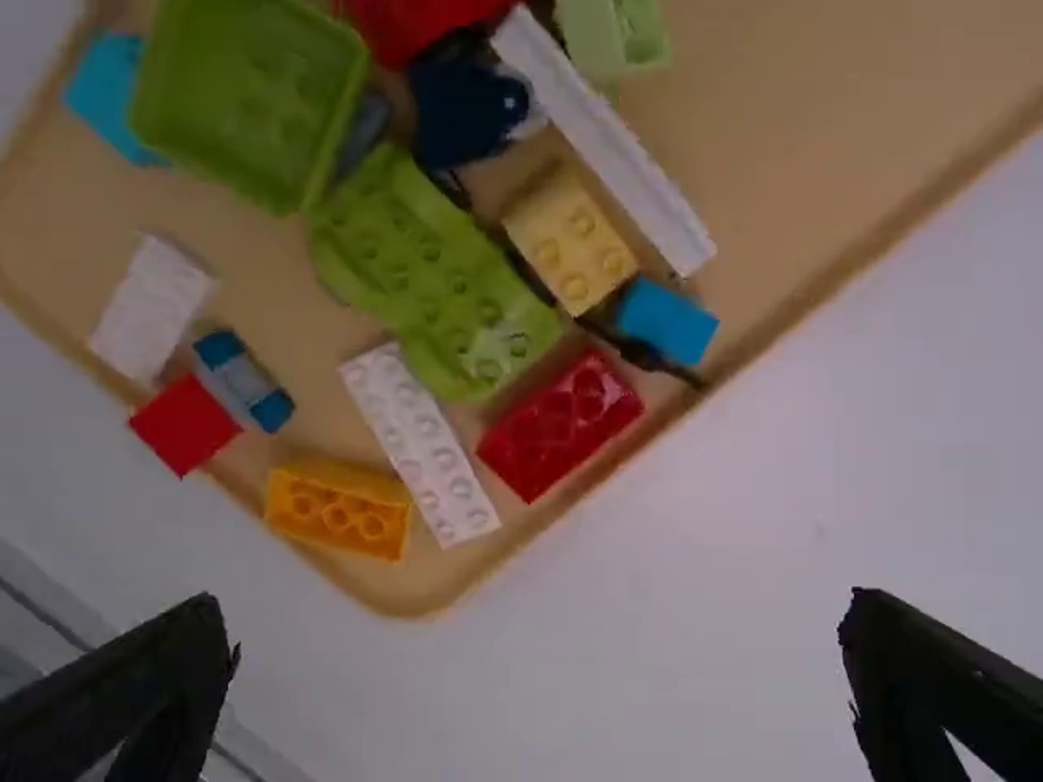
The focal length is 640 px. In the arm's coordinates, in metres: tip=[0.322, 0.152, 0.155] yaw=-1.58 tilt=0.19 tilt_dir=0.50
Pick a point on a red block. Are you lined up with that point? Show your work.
Red block: at (574, 416)
Going straight down, the gripper lands at: (574, 367)
Error right in the image ≈ 0.000 m
Error up in the image ≈ -0.020 m
Image right, in the arm's axes = (cos(yaw), sin(yaw)) = (cos(-1.58), sin(-1.58)) = (-0.009, -1.000)
Image up, in the arm's axes = (-sin(yaw), cos(yaw)) = (1.000, -0.009)
Move = error right · image right + error up · image up = 0.000 · (-0.009, -1.000) + (-0.020) · (1.000, -0.009) = (-0.020, 0.000) m
New position = tip + move = (0.322, 0.152) + (-0.020, 0.000) = (0.302, 0.152) m
Distance to move = √((-0.020)² + 0.000²) = 0.02000 m
Lined up (within 0.02 m)? 0.02000 ≥ 0.02, so no
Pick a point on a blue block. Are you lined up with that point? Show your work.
Blue block: at (657, 316)
Going straight down, the gripper lands at: (574, 367)
Error right in the image ≈ 0.030 m
Error up in the image ≈ 0.022 m
Image right, in the arm's axes = (cos(yaw), sin(yaw)) = (cos(-1.58), sin(-1.58)) = (-0.009, -1.000)
Image up, in the arm's axes = (-sin(yaw), cos(yaw)) = (1.000, -0.009)
Move = error right · image right + error up · image up = 0.030 · (-0.009, -1.000) + 0.022 · (1.000, -0.009) = (0.022, -0.030) m
New position = tip + move = (0.322, 0.152) + (0.022, -0.030) = (0.344, 0.122) m
Distance to move = √(0.022² + (-0.030)²) = 0.037 m
Lined up (within 0.02 m)? 0.037 ≥ 0.02, so no
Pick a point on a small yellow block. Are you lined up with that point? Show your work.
Small yellow block: at (559, 227)
Going straight down, the gripper lands at: (574, 367)
Error right in the image ≈ -0.006 m
Error up in the image ≈ 0.053 m
Image right, in the arm's axes = (cos(yaw), sin(yaw)) = (cos(-1.58), sin(-1.58)) = (-0.009, -1.000)
Image up, in the arm's axes = (-sin(yaw), cos(yaw)) = (1.000, -0.009)
Move = error right · image right + error up · image up = -0.006 · (-0.009, -1.000) + 0.053 · (1.000, -0.009) = (0.053, 0.006) m
New position = tip + move = (0.322, 0.152) + (0.053, 0.006) = (0.375, 0.158) m
Distance to move = √(0.053² + 0.006²) = 0.053 m
Lined up (within 0.02 m)? 0.053 ≥ 0.02, so no
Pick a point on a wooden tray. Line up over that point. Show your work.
Wooden tray: at (817, 123)
Going straight down, the gripper lands at: (574, 367)
Error right in the image ≈ 0.086 m
Error up in the image ≈ 0.089 m
Image right, in the arm's axes = (cos(yaw), sin(yaw)) = (cos(-1.58), sin(-1.58)) = (-0.009, -1.000)
Image up, in the arm's axes = (-sin(yaw), cos(yaw)) = (1.000, -0.009)
Move = error right · image right + error up · image up = 0.086 · (-0.009, -1.000) + 0.089 · (1.000, -0.009) = (0.088, -0.087) m
New position = tip + move = (0.322, 0.152) + (0.088, -0.087) = (0.410, 0.065) m
Distance to move = √(0.088² + (-0.087)²) = 0.124 m
Lined up before moving (within 0.02 m)? 0.124 ≥ 0.02, so no
